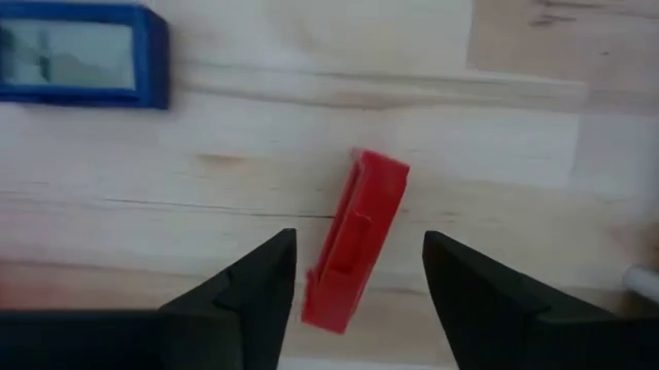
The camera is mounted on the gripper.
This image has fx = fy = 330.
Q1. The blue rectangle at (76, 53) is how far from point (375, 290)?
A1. 14.6cm

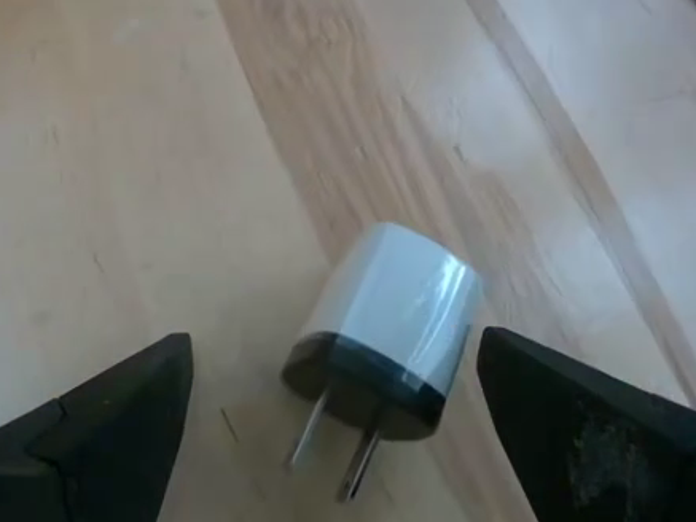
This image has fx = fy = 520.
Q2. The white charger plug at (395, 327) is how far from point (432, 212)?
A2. 5.9cm

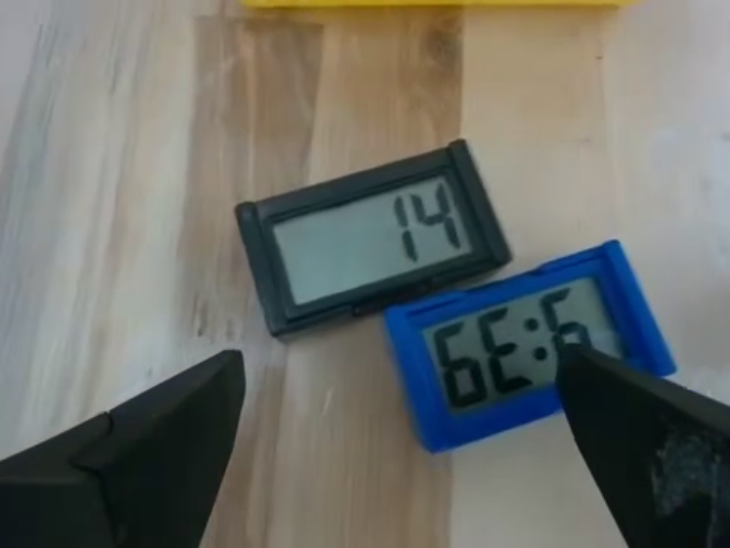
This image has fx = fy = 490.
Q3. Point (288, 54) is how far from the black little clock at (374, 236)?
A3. 6.8cm

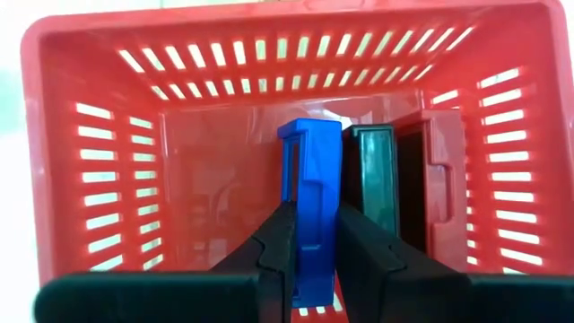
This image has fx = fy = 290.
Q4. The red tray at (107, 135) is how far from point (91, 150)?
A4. 1.0cm

